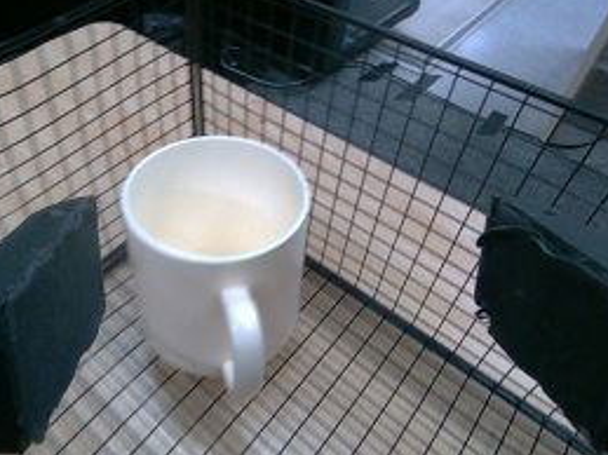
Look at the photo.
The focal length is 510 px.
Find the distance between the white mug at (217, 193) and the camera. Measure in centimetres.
26.2 centimetres
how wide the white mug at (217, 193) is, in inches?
2.8 inches
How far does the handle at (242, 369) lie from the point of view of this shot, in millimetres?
186 millimetres
